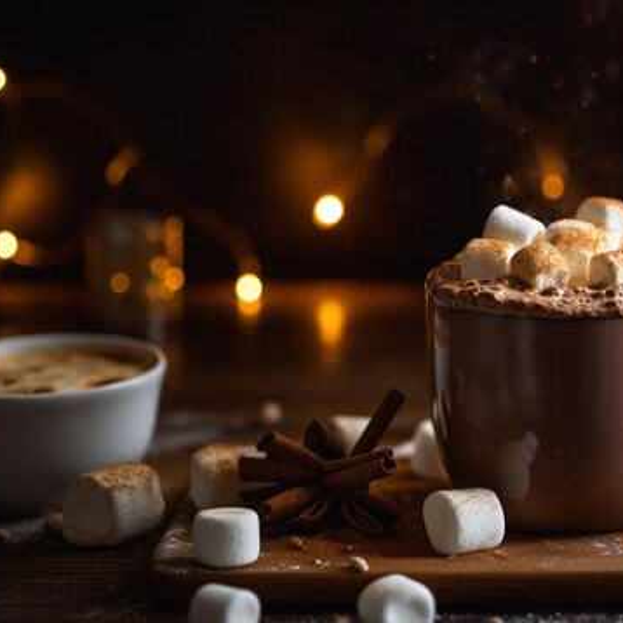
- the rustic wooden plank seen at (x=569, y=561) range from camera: 0.63m
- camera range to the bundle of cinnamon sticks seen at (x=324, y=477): 0.67m
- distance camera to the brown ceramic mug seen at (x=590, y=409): 0.63m
